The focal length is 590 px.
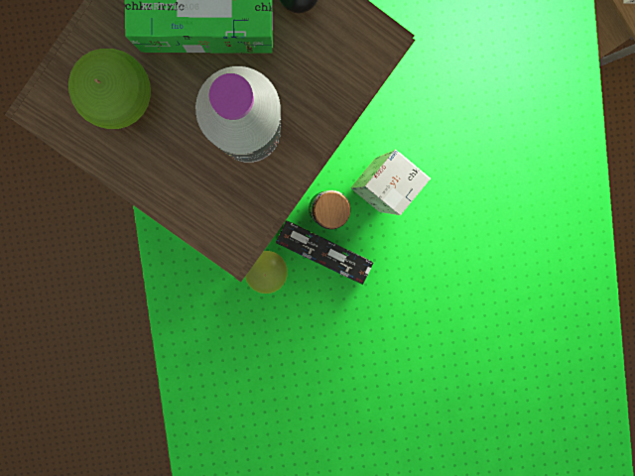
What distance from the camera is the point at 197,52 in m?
0.601

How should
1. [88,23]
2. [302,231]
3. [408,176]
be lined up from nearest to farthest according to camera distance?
[88,23]
[408,176]
[302,231]

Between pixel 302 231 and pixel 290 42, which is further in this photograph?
pixel 302 231

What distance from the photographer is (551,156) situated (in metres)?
1.168

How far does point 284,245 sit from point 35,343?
123.1 centimetres

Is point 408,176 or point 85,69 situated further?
point 408,176

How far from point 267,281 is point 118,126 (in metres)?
0.556

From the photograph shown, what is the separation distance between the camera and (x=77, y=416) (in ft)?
6.383

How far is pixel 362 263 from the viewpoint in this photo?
1124mm

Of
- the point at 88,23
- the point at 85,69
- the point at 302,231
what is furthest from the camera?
the point at 302,231

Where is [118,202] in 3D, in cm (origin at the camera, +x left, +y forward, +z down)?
(64.7, 190.4, -11.5)

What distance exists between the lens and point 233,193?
617 mm

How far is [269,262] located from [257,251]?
1.510 ft

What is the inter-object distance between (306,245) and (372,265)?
132mm

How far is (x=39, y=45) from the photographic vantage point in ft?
6.081

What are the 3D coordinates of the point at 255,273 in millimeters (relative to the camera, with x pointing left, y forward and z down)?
(113, 1078, 64)

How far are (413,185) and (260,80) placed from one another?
53.8 cm

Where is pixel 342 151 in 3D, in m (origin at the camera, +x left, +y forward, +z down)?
(-0.049, 1.143, -0.168)

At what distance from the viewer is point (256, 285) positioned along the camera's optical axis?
1.084 m

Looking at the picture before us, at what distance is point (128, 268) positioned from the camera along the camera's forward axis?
1921 mm

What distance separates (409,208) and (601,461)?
2.136 ft

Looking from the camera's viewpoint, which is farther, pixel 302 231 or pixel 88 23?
pixel 302 231

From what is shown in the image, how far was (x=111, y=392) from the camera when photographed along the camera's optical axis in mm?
1946
